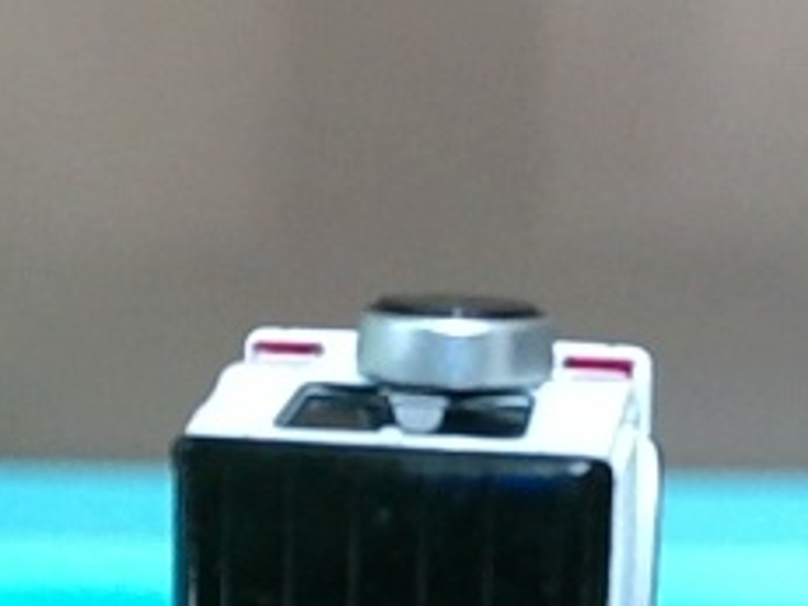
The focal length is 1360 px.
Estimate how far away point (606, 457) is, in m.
0.130
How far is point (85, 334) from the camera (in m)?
0.318
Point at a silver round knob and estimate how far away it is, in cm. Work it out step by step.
Pixel: (466, 345)
Endpoints: (358, 343), (554, 343)
Span in pixels = 554 - 358 = 196 px
Real span: about 2.1 cm
Distance from the camera = focal length * real span / span in pixels = 1360 * 2.1 / 196 = 14.6 cm
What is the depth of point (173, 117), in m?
0.310
